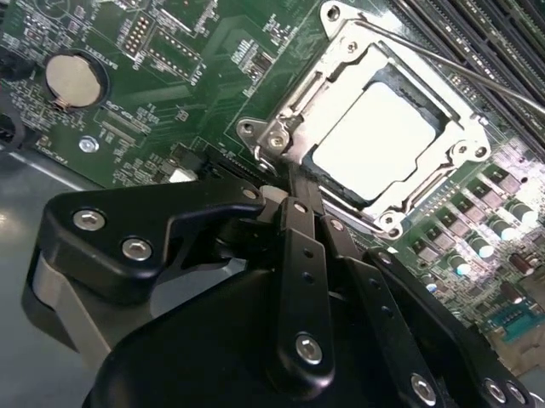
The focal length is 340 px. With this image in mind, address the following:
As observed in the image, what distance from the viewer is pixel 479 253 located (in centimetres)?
18.0

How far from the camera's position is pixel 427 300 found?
0.103 metres

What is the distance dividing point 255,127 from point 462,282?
0.515ft

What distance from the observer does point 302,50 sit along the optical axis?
0.135 metres

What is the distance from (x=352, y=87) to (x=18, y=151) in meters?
0.145

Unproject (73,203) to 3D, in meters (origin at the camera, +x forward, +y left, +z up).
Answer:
(0.074, 0.044, 0.000)

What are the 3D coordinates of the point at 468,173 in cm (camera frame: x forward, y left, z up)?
(16.6, -9.8, 1.4)

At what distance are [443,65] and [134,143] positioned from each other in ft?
0.448

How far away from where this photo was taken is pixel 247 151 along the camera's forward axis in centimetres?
15.5

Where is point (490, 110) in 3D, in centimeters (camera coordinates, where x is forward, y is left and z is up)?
(15.0, -9.9, 4.1)

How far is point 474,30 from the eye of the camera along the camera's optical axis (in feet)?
0.432

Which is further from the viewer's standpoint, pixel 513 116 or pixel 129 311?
pixel 513 116

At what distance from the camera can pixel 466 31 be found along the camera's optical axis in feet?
0.432

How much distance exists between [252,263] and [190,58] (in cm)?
8.6

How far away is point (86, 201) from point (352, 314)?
7.0cm

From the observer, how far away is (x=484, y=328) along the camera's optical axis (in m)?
0.222

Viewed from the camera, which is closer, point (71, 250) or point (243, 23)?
point (71, 250)

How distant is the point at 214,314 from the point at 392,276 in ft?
0.213

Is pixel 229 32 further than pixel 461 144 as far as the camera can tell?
No

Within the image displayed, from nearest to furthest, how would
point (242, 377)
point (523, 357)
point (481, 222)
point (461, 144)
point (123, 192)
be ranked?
point (242, 377)
point (123, 192)
point (461, 144)
point (481, 222)
point (523, 357)

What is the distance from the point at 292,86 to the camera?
0.141 metres

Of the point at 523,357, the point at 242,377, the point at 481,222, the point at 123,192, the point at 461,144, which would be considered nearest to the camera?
the point at 242,377

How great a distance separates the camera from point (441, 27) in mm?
131
